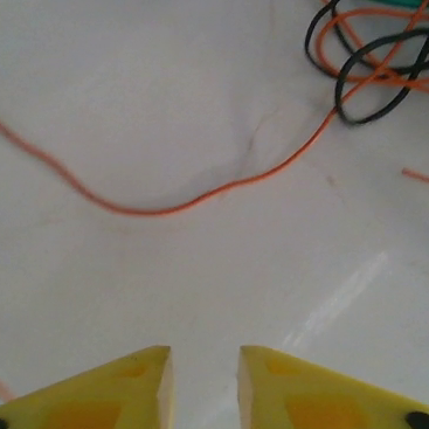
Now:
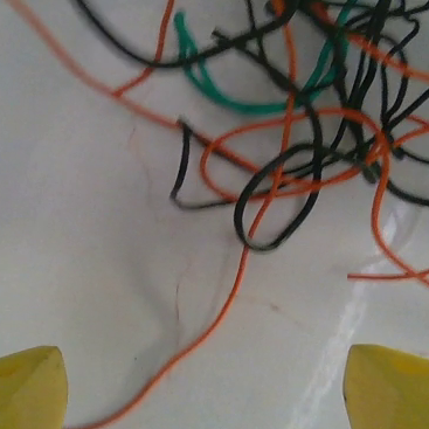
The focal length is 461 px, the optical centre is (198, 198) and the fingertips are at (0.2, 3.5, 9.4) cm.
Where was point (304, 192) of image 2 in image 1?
[399, 84]
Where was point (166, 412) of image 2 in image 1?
[208, 227]
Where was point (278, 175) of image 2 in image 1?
[380, 67]
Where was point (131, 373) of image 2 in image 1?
[194, 180]
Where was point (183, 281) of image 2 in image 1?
[266, 122]
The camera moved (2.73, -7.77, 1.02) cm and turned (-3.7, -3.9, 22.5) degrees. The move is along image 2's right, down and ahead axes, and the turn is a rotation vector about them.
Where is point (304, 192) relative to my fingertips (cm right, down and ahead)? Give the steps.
In image 1: (399, 84)
Lens distortion: small
With the camera's turn undone = (399, 84) rotated by (3.7, 3.9, -22.5) degrees = (373, -30)
Disparity in y = -30 − 192 = -222 px
Pixels from centre = -30 − 198 = -228 px
Depth = (focal length × move down − pixels from centre × move ahead) / disparity = (461 × (-7.77) − (-228) × 1.02) / (-222) = (-3581.97 − (-232.56)) / (-222) = -3349.41 / (-222) = 15.1 cm
Right of the camera = (x − centre x) × depth / focal length = (304 − 198) × 15.1 / 461 = 3.5 cm
Down from the camera = (y − centre y) × depth / focal length = (192 − 198) × 15.1 / 461 = -0.2 cm
From the fingertips = (right, down, depth) − fingertips = (3.5, -0.2, 15.1) − (0.2, 3.5, 9.4) = (3.3, -3.7, 5.7) cm
Between the fingers? no
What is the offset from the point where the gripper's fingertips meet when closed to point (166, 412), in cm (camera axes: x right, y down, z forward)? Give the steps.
In image 1: (208, 227)
Lens distortion: small
With the camera's turn undone = (208, 227) rotated by (3.7, 3.9, -22.5) degrees = (243, 186)
Disparity in y = 186 − 412 = -226 px
Pixels from centre = 186 − 198 = -12 px
Depth = (focal length × move down − pixels from centre × move ahead) / disparity = (461 × (-7.77) − (-12) × 1.02) / (-226) = (-3581.97 − (-12.24)) / (-226) = -3569.73 / (-226) = 15.8 cm
Right of the camera = (x − centre x) × depth / focal length = (166 − 198) × 15.8 / 461 = -1.1 cm
Down from the camera = (y − centre y) × depth / focal length = (412 − 198) × 15.8 / 461 = 7.3 cm
From the fingertips = (right, down, depth) − fingertips = (-1.1, 7.3, 15.8) − (0.2, 3.5, 9.4) = (-1.3, 3.8, 6.4) cm
Between the fingers? no
